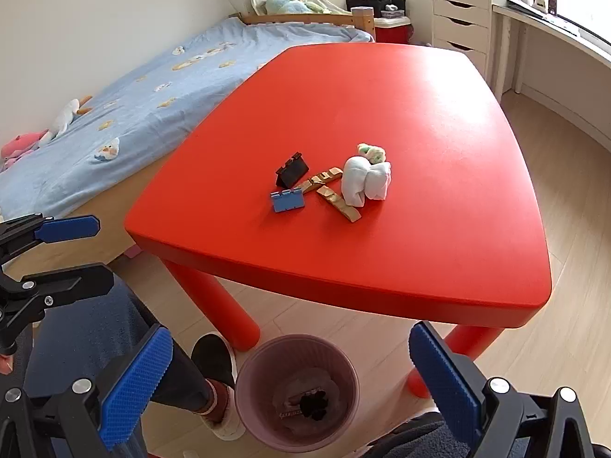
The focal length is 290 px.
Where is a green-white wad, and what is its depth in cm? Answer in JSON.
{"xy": [371, 152], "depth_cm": 29.9}
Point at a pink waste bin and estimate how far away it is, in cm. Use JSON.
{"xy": [252, 363], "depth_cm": 47.3}
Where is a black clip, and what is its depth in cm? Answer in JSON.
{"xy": [291, 170], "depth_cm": 31.3}
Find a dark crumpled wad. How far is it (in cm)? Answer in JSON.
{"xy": [314, 405], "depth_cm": 55.6}
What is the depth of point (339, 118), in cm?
39.0
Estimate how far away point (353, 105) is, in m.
0.407
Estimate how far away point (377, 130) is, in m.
0.355
